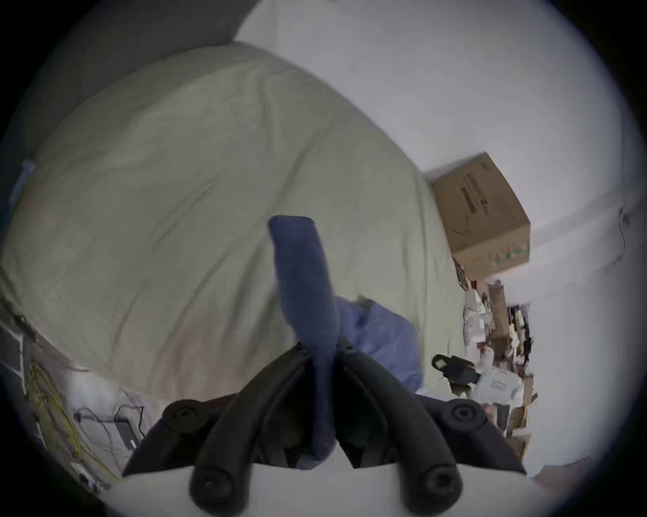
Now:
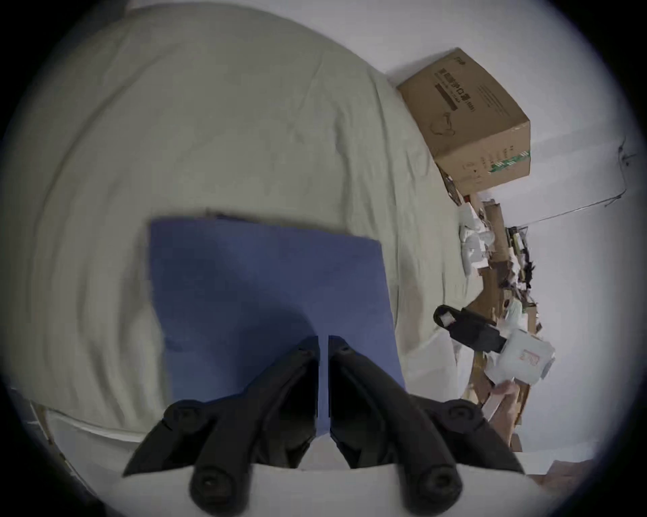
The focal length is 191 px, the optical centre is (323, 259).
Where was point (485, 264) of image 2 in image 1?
[484, 339]
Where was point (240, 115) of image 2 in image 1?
[358, 239]
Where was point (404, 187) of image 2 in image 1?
[428, 283]
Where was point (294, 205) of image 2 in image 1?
[380, 297]
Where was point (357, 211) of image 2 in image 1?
[403, 301]
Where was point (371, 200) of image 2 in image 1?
[410, 294]
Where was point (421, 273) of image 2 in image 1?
[431, 340]
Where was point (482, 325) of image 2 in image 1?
[464, 367]
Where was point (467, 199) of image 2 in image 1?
[474, 284]
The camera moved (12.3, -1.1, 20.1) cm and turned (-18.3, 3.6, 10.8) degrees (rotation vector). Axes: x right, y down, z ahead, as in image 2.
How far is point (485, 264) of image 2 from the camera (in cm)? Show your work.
In image 1: (484, 339)
Lens distortion: too large to triangulate
Estimated depth ≈ 73.2 cm
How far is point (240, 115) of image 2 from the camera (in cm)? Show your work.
In image 1: (358, 239)
Lens distortion: too large to triangulate
Estimated depth ≈ 16.5 cm
